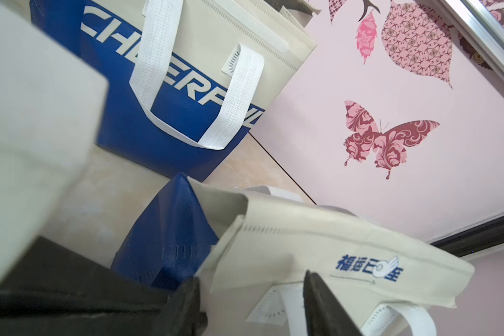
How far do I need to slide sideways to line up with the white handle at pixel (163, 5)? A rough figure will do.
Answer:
left: 3 inches
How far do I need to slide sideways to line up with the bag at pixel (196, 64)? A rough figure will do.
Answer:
left: 2 inches
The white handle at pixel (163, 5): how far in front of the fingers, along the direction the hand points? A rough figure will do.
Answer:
approx. 7 inches
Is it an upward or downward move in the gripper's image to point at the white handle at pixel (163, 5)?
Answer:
up
